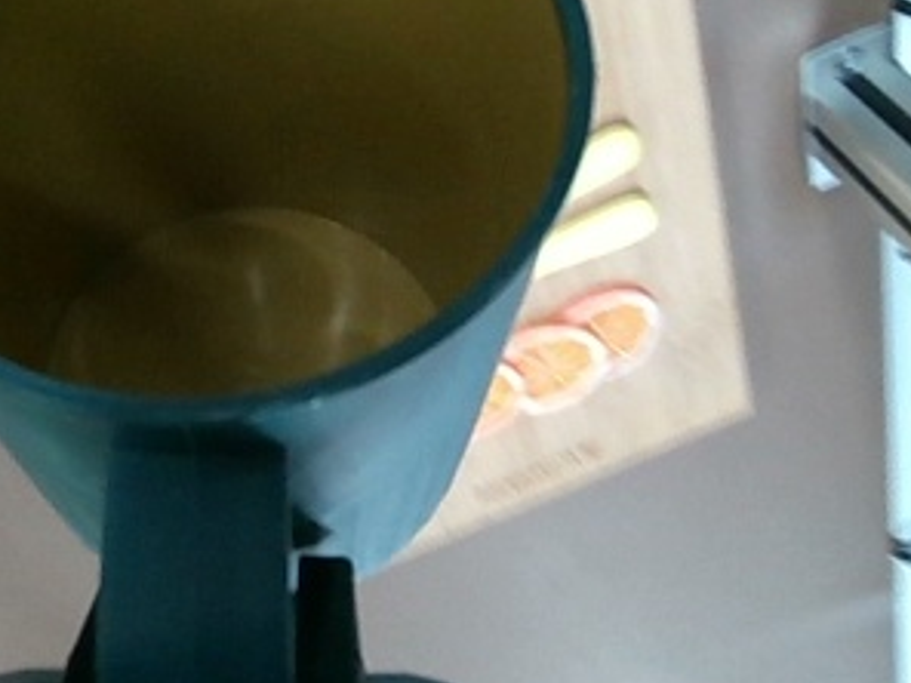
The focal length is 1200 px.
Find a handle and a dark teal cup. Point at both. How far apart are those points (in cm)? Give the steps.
Handle: pixel (192, 623), depth ~ 11.4 cm
Dark teal cup: pixel (207, 84), depth ~ 19.3 cm
Offset in the image plane ~ 6.1 cm
Depth offset = 19.3 - 11.4 = 7.9 cm
Distance = sqrt(offset in the image plane**2 + depth offset**2) = sqrt(6.1**2 + 7.9**2) = 10.0 cm
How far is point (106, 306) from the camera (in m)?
0.212
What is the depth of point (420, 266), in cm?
21.3
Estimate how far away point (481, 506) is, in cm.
63.8
